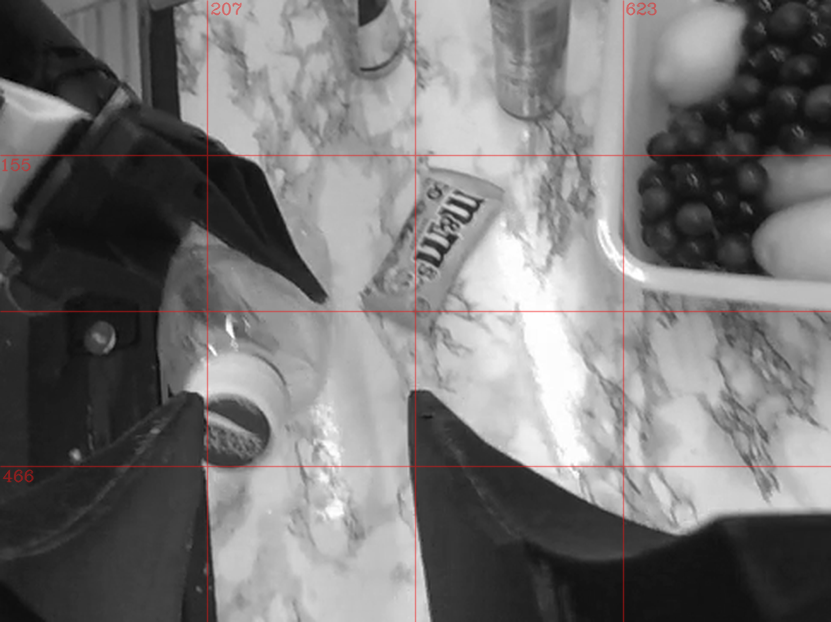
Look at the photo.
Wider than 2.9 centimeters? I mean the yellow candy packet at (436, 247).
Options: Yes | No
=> Yes
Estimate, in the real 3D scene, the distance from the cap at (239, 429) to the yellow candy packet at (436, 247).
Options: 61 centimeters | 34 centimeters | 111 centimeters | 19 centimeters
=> 34 centimeters
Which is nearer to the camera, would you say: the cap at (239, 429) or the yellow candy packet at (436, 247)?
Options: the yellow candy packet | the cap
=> the cap
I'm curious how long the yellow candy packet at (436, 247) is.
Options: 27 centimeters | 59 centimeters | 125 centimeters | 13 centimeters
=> 13 centimeters
